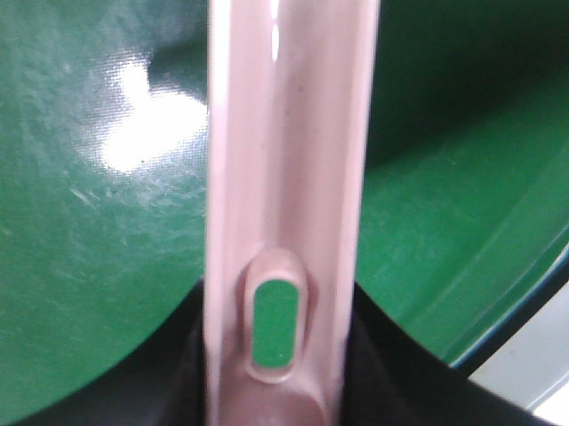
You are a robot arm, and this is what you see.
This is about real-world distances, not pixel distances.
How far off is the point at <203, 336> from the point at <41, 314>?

Approximately 0.156 m.

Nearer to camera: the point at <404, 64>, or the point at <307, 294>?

The point at <307, 294>.

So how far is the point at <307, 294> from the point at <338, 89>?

Approximately 0.049 m.

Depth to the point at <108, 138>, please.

Approximately 0.165 m.

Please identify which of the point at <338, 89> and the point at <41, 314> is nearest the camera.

The point at <338, 89>.

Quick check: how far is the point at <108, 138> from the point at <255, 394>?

Approximately 0.109 m.

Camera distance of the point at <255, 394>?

Approximately 0.102 m.

